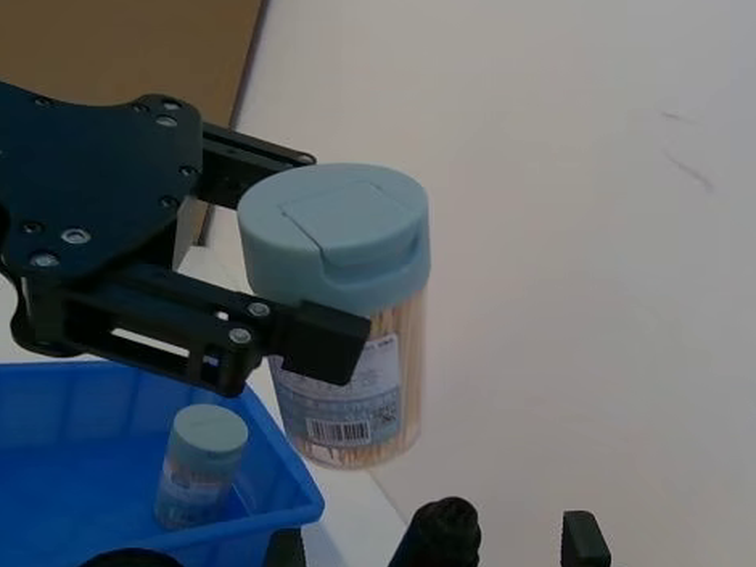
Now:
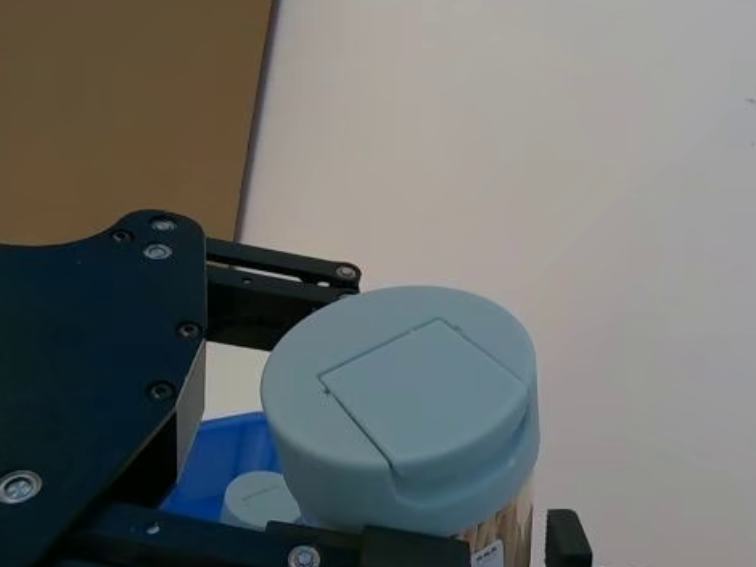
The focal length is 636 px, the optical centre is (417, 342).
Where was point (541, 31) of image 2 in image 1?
[502, 34]
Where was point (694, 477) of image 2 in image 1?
[594, 435]
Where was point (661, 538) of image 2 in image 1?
[563, 490]
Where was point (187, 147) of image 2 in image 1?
hidden
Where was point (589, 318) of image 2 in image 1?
[520, 292]
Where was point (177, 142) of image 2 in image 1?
hidden
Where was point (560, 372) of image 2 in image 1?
[492, 340]
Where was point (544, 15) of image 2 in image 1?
[506, 20]
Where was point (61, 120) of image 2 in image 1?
[54, 70]
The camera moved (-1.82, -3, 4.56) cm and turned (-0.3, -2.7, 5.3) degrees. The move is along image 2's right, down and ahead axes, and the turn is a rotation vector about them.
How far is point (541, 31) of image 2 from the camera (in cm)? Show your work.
Same point in image 1: (502, 34)
Lens distortion: small
Without the rotation = (502, 34) rotated by (0.3, 2.7, -5.3) degrees = (504, 20)
Shift in x = 504 - 541 = -37 px
Pixels from centre = 504 - 417 = 87 px
Depth = (focal length * move right - pixels from centre * move ahead) / shift = (636 * (-1.82) - 87 * 4.56) / (-37) = (-1157.52 - 396.72) / (-37) = -1554.24 / (-37) = 42.0 cm
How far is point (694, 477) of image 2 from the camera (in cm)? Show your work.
Same point in image 1: (594, 435)
Lens distortion: small
Without the rotation = (594, 435) rotated by (0.3, 2.7, -5.3) degrees = (634, 415)
Shift in y = 415 - 477 = -62 px
Pixels from centre = 415 - 342 = 73 px
Depth = (focal length * move down - pixels from centre * move ahead) / shift = (636 * (-3) - 73 * 4.56) / (-62) = (-1908 - 332.88) / (-62) = -2240.88 / (-62) = 36.1 cm
